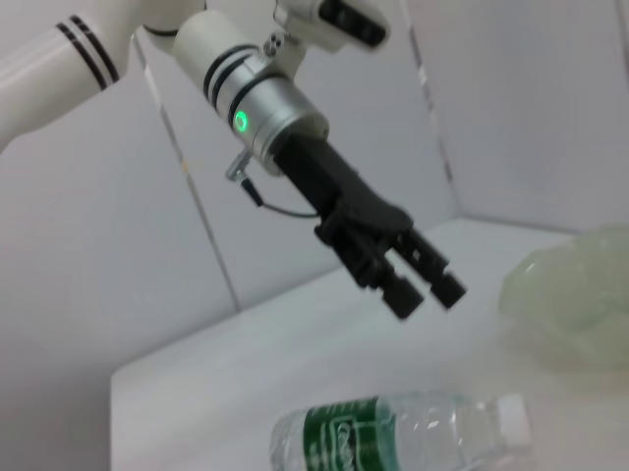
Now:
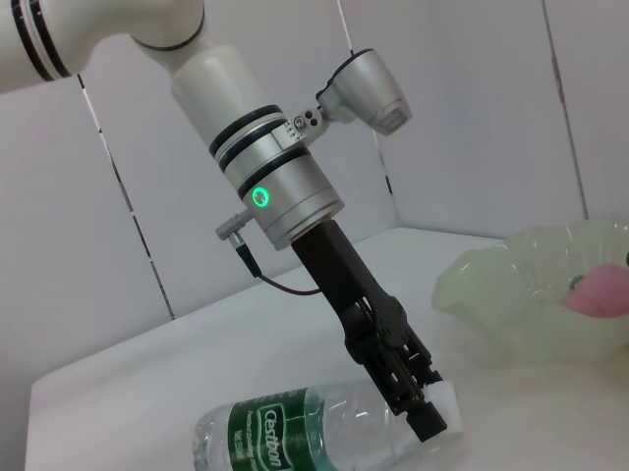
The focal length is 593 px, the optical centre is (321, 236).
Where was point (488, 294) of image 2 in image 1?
[558, 297]
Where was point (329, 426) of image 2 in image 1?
[401, 436]
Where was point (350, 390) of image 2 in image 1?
[421, 399]
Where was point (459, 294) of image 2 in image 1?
[527, 298]
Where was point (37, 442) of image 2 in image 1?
[119, 433]
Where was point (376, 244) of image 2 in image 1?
[437, 236]
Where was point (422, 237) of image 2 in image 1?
[484, 229]
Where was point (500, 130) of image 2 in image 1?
[568, 123]
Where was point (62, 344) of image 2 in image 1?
[137, 337]
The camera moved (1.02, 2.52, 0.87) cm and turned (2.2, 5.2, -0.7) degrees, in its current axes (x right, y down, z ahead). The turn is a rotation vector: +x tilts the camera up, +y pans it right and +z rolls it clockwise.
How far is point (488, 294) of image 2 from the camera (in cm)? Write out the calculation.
Same point in image 1: (558, 297)
Lens distortion: small
Corrected for the turn = (558, 297) rotated by (-2.2, -5.2, 0.7) degrees = (498, 320)
Disparity in y = 320 - 294 = 26 px
Pixels from centre = 320 - 236 = 84 px
Depth = (focal length * move down - pixels from centre * move ahead) / disparity = (593 * 2.52 - 84 * 0.87) / 26 = (1494.36 - 73.08) / 26 = 1421.28 / 26 = 54.7 cm
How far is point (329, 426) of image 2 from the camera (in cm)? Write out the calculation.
Same point in image 1: (401, 436)
Lens distortion: small
Corrected for the turn = (401, 436) rotated by (-2.2, -5.2, 0.7) degrees = (345, 461)
Disparity in y = 461 - 426 = 35 px
Pixels from centre = 461 - 236 = 225 px
Depth = (focal length * move down - pixels from centre * move ahead) / disparity = (593 * 2.52 - 225 * 0.87) / 35 = (1494.36 - 195.75) / 35 = 1298.61 / 35 = 37.1 cm
